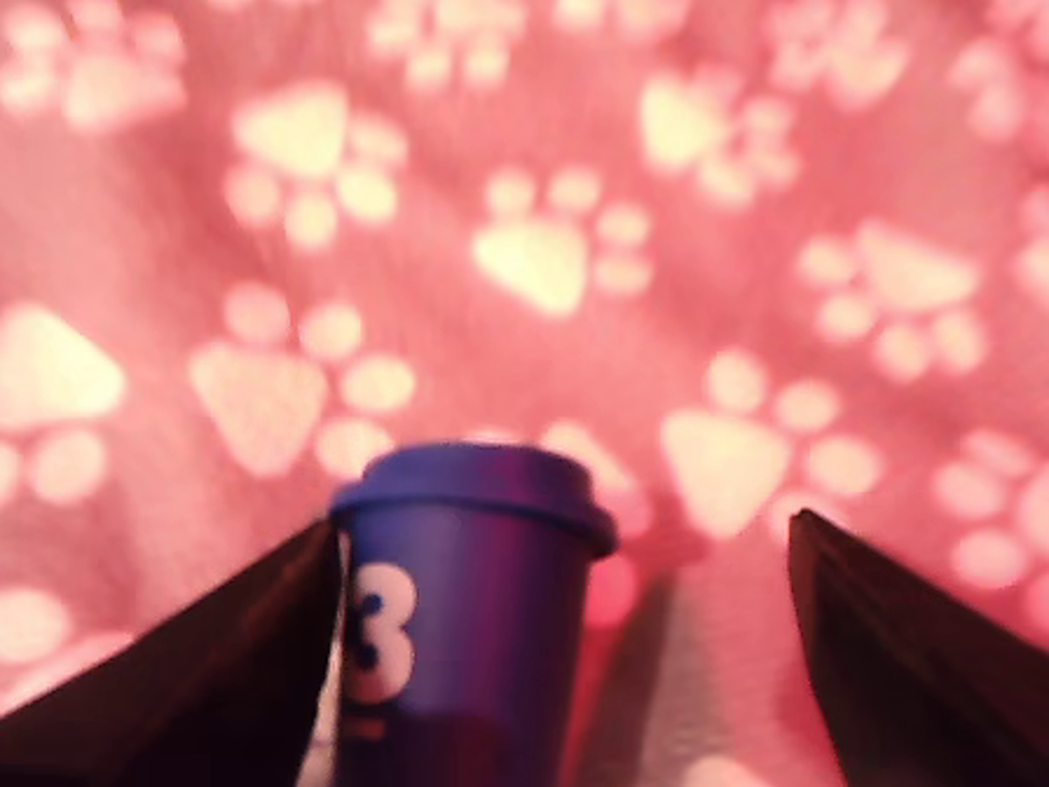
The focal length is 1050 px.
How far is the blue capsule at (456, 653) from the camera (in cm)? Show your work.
Actual size: about 2.5 cm
Endpoints: (340, 652), (577, 656)
Apparent size = sqrt((577 - 340)^2 + (656 - 652)^2) = 237 px
Distance = focal length * actual size / apparent size = 1050 * 2.5 / 237 = 11.1 cm
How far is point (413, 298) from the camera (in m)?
0.163
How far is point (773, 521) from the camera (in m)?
0.153
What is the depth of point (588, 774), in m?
0.132
